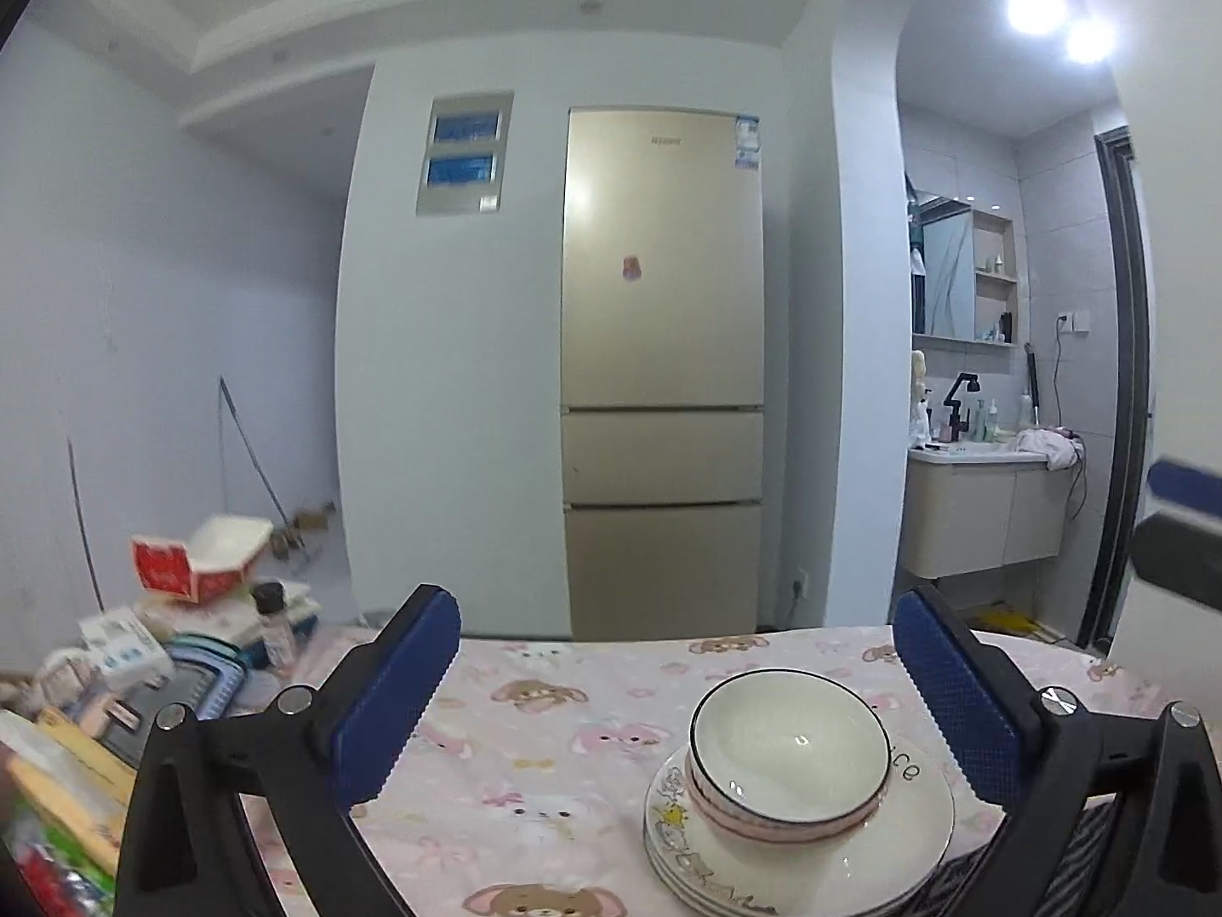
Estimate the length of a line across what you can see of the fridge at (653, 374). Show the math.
Actual size ≈ 51.3 cm
Endpoints: (562, 374), (762, 374)
Size in pixels = 762 - 562 = 200 px
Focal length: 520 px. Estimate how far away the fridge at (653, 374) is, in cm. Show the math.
Depth = focal length · actual size / size in pixels = 520 · 51.3 / 200 = 133.4 cm
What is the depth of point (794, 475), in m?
1.83
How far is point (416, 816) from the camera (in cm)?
27.5
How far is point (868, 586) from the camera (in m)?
1.54
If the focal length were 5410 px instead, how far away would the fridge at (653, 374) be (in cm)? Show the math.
Depth = focal length · actual size / size in pixels = 5410 · 51.3 / 200 = 1387.7 cm
